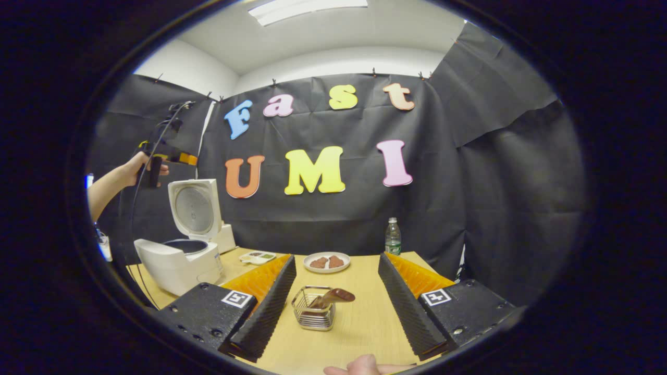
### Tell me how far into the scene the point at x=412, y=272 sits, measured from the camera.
About 10.4 centimetres

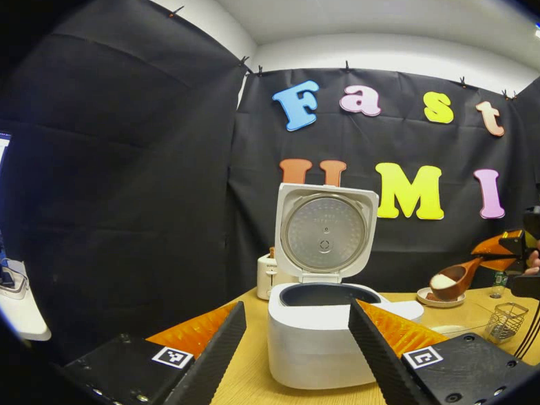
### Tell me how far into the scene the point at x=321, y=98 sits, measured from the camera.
About 102.6 centimetres

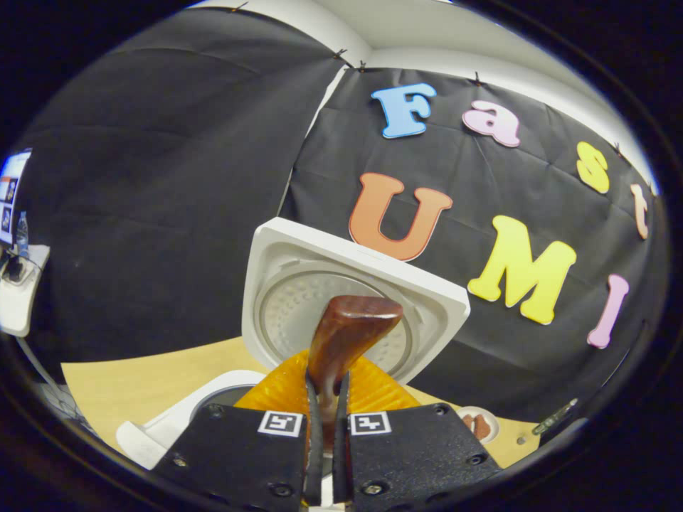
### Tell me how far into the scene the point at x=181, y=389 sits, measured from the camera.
About 29.0 centimetres

